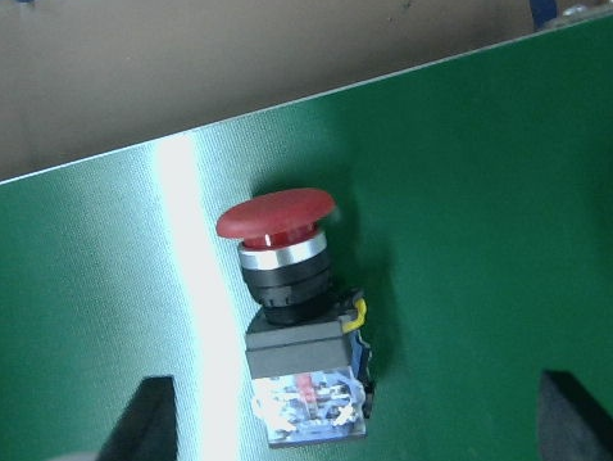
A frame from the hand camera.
Question: In the direction the fingers point, how far is the red button at pixel x=282, y=217 ahead of the jaws? Spell it out.
Answer: Three centimetres

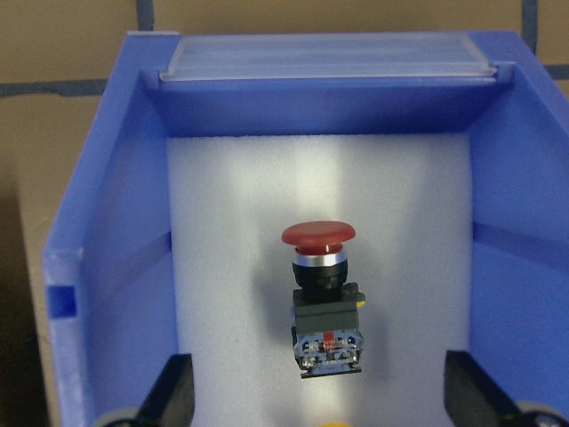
Question: In the direction the fingers point, how far is the red button at pixel x=315, y=237 ahead of the jaws? Spell it out.
Answer: Five centimetres

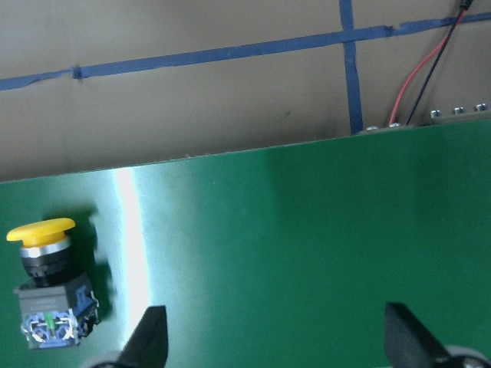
Question: In the direction the fingers point, how far is the yellow cap at pixel x=43, y=233 ahead of the jaws? Spell it out.
Answer: Seven centimetres

